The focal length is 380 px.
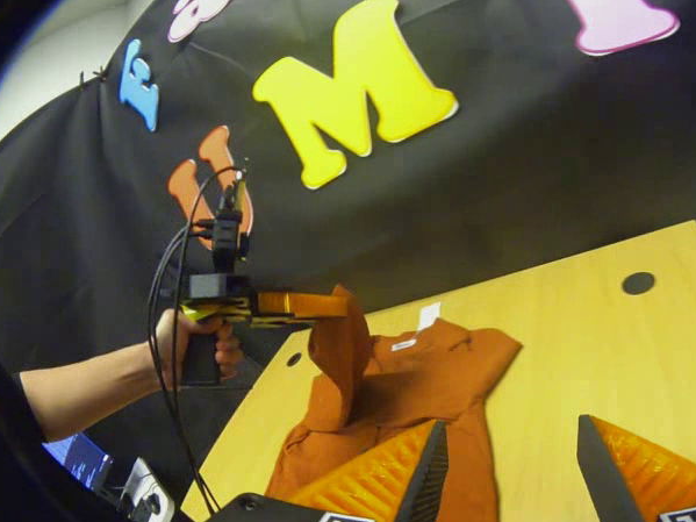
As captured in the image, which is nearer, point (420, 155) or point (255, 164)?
point (420, 155)

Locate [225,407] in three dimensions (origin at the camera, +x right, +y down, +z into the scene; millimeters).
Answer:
(-493, 558, 1210)

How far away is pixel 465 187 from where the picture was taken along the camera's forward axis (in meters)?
0.62

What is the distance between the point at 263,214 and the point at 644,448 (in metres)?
0.87

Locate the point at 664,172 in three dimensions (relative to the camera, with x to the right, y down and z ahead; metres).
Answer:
(0.511, -0.184, 0.442)

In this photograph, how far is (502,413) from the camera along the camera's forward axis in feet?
1.36

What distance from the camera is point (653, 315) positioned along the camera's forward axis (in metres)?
0.37

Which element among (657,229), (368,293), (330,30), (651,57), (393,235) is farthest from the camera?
(368,293)

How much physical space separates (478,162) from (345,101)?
278 mm

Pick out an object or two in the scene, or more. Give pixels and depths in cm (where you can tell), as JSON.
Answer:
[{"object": "cable", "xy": [174, 331]}, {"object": "garment", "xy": [409, 415], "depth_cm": 49.7}]

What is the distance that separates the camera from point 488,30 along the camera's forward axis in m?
0.46

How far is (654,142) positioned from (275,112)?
2.368ft

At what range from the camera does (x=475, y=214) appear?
0.64 metres

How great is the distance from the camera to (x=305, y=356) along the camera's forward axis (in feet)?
3.11

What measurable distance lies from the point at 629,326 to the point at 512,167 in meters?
0.35

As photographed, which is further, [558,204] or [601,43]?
[558,204]

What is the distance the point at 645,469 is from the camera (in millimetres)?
70

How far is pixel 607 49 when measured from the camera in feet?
1.26
